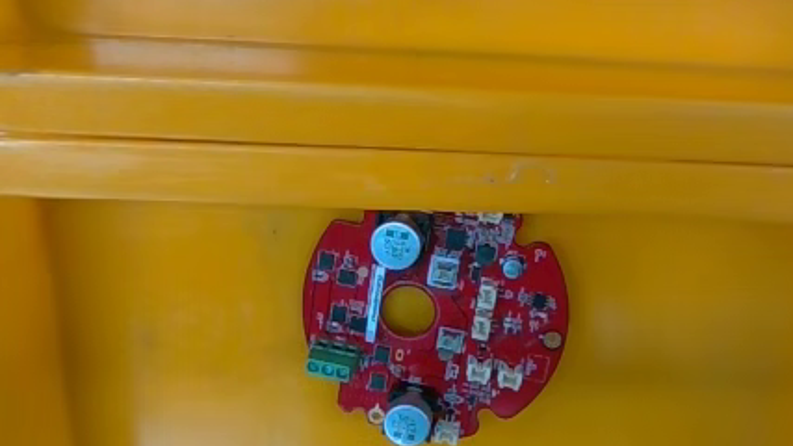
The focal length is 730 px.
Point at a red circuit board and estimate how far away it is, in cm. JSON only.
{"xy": [528, 324], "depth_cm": 24.6}
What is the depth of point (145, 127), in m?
0.172
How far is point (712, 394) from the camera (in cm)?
27.4
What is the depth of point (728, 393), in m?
0.274
